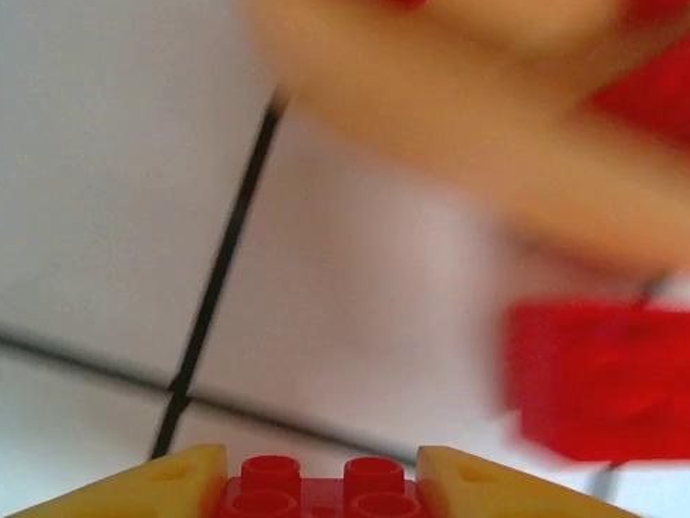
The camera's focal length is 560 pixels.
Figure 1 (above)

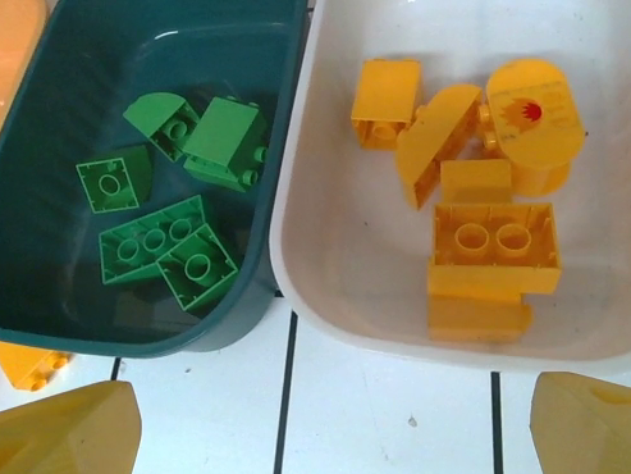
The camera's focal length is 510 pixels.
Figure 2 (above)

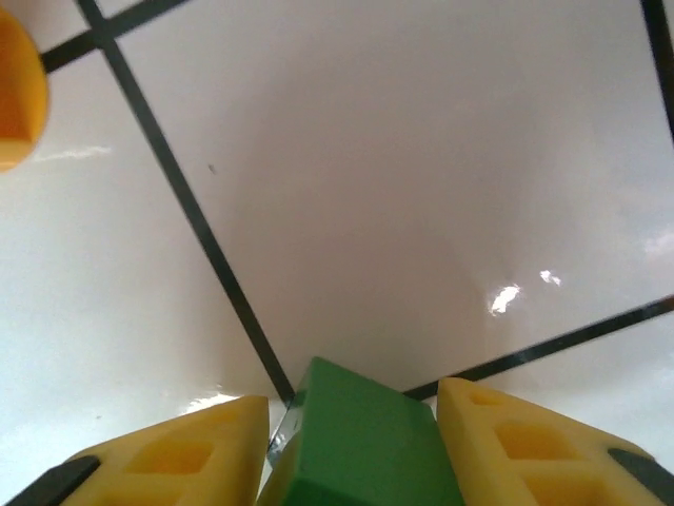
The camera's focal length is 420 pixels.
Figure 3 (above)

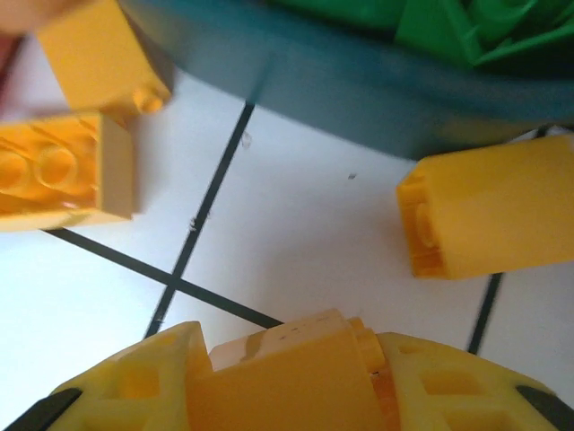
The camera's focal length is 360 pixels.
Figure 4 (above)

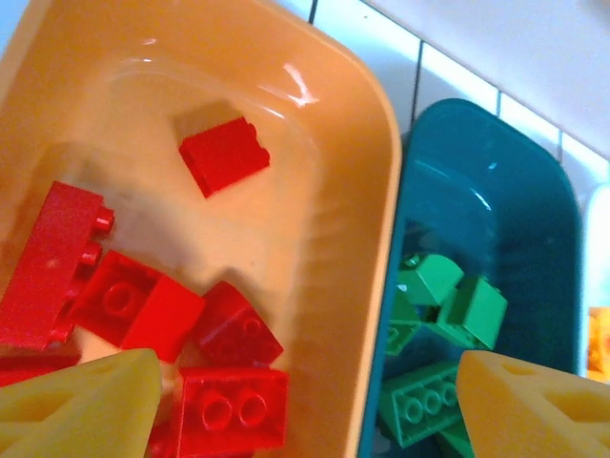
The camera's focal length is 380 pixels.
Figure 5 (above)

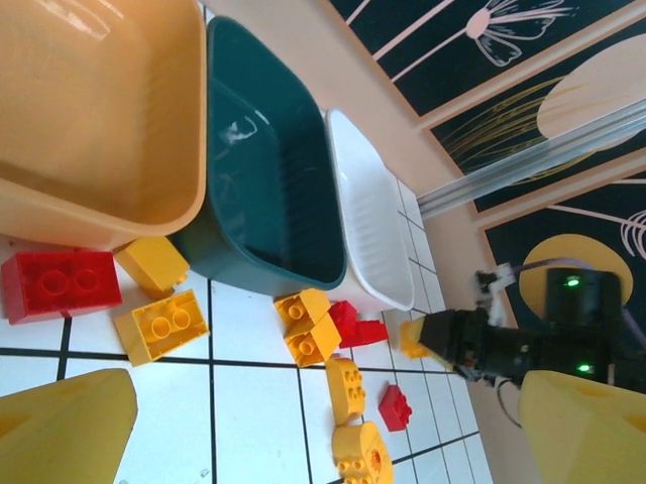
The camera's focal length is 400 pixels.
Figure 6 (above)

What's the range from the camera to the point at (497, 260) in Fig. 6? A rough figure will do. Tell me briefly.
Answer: About 823mm from the camera.
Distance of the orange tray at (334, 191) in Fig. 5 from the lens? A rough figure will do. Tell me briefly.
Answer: I'd estimate 229mm.
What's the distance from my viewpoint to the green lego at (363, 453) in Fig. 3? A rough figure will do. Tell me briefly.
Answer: The green lego at (363, 453) in Fig. 3 sits about 71mm away.
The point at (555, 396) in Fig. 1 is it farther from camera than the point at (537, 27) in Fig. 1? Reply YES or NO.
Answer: NO
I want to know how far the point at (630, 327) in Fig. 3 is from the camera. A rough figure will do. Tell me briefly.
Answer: Depth: 94mm.
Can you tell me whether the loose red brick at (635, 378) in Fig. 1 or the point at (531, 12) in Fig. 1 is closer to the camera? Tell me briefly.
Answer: The loose red brick at (635, 378) in Fig. 1 is nearer.
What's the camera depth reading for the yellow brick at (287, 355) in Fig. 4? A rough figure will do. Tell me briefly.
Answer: That's 68mm.
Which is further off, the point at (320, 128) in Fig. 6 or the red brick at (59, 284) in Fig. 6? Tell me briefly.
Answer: That would be the point at (320, 128) in Fig. 6.
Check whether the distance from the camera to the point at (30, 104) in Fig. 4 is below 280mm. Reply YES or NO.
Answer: YES
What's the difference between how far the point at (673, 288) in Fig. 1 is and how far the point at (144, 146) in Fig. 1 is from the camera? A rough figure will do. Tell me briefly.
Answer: It's 21mm deeper.
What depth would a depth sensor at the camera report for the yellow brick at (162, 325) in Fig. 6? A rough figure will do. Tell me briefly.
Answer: Estimated at 246mm.
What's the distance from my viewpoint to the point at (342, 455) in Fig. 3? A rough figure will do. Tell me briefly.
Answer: The depth is 68mm.
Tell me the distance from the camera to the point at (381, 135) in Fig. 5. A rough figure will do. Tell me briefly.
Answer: About 199mm from the camera.
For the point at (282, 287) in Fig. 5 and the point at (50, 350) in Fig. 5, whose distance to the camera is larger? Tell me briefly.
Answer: The more distant is the point at (282, 287) in Fig. 5.
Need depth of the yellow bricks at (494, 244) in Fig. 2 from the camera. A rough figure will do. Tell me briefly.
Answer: Its depth is about 201mm.
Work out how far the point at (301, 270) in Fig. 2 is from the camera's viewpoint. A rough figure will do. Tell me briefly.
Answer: The depth is 225mm.
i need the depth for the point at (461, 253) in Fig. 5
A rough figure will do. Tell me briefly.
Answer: About 296mm from the camera.
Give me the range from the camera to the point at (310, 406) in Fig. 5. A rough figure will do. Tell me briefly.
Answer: About 188mm.
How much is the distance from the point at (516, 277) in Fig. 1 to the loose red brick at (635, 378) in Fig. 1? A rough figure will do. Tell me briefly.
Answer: Estimated: 33mm.
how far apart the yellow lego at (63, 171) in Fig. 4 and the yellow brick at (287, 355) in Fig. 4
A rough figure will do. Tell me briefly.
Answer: They're about 93mm apart.
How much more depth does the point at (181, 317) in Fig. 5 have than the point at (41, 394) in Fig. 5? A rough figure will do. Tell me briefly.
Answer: About 90mm further away.
